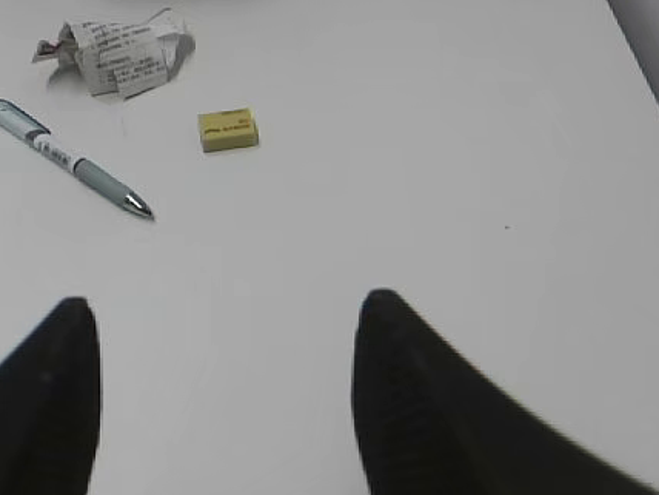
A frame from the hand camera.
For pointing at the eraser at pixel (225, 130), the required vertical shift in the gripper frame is down.
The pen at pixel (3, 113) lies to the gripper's left.
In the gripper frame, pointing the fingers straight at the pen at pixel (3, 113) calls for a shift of 5 inches to the left and 3 inches down.
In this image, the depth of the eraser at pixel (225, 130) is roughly 17 inches.
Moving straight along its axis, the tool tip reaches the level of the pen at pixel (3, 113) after 13 inches.
